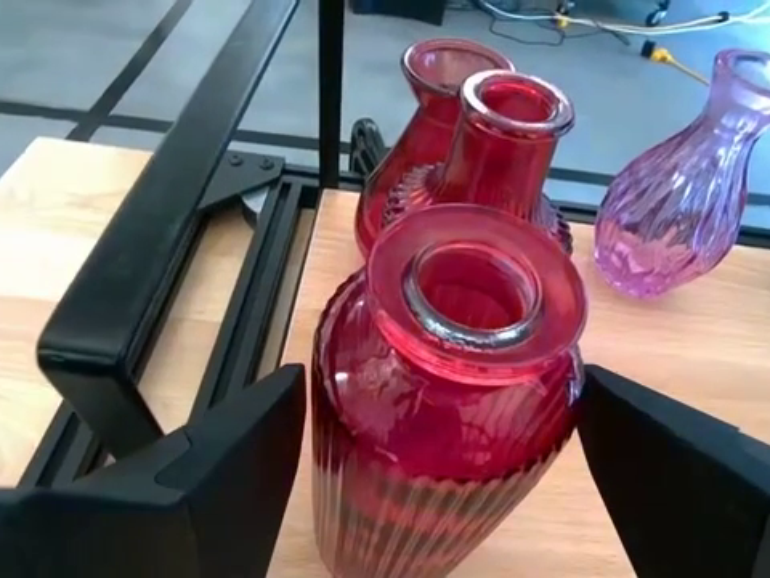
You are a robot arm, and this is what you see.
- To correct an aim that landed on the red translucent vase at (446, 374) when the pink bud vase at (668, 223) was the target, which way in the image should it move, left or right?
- right
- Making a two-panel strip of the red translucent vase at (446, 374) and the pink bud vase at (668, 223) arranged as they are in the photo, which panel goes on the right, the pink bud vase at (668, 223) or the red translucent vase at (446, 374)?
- the pink bud vase
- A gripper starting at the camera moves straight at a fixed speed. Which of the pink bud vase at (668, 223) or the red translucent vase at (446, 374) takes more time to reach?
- the pink bud vase
